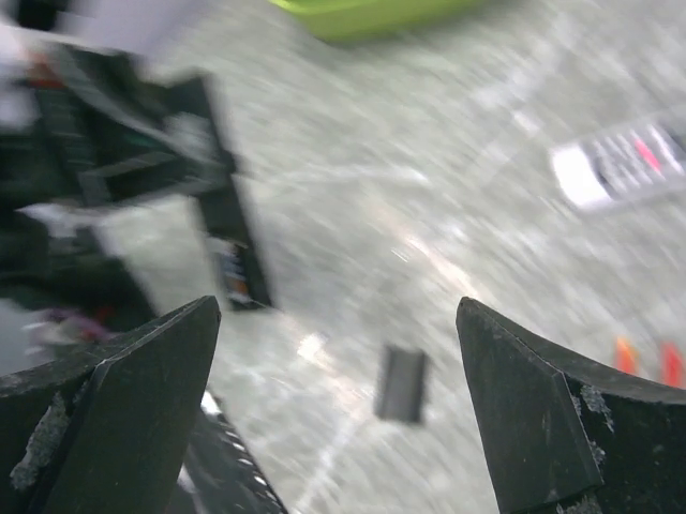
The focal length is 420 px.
* **point 349,244 depth value:** 0.432 m
* **est. distance point 230,84 to point 503,208:** 0.394 m
* **dist point 346,298 to point 265,223:** 0.135 m
* **Distance (point 411,283, point 356,162):** 0.150 m
